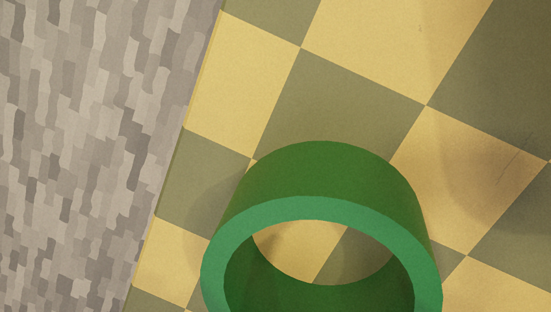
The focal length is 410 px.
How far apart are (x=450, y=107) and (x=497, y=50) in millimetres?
27

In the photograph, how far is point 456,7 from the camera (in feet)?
0.497

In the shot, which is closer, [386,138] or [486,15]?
[486,15]

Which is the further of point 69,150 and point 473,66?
point 69,150

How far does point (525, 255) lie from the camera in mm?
192

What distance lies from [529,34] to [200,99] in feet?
0.442

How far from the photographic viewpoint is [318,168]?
160mm

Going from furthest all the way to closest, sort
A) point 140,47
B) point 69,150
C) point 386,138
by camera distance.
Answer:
point 69,150, point 140,47, point 386,138

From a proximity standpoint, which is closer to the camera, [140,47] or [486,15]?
[486,15]

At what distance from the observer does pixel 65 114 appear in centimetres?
103.8

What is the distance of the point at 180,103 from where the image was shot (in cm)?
97.0

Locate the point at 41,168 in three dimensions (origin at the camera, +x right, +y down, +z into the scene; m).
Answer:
(-0.651, 0.035, 1.128)

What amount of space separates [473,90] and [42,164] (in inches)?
47.30

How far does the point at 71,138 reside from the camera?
1.066 metres

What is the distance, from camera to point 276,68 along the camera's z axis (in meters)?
0.173

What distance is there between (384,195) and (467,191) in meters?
0.055

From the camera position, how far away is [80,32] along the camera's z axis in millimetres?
933

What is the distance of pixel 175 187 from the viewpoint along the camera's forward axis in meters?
0.209

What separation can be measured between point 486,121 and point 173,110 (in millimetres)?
885

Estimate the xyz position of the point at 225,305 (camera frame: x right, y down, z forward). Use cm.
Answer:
(-2.1, 6.4, 17.2)

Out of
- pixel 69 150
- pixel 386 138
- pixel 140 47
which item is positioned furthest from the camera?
pixel 69 150

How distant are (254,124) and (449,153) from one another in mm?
87

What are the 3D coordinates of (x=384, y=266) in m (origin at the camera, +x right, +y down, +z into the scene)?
(0.056, 0.056, 0.207)
